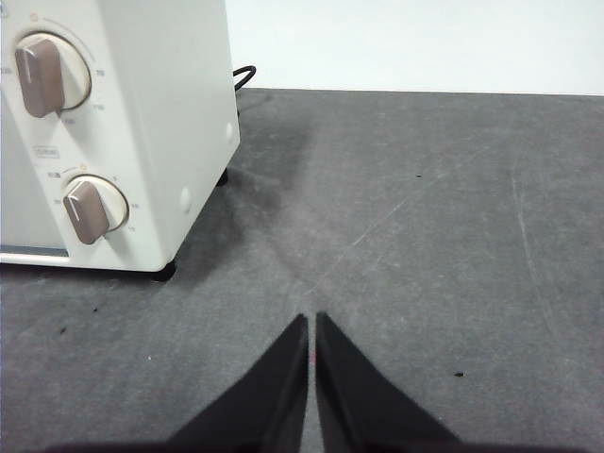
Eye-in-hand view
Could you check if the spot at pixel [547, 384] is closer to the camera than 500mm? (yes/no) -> Yes.
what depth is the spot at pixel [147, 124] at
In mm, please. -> 234
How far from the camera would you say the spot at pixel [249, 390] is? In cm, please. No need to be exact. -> 8
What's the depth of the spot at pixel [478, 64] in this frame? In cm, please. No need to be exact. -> 62
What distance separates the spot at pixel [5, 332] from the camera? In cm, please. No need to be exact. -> 27
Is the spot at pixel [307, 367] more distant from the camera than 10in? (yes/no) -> No.
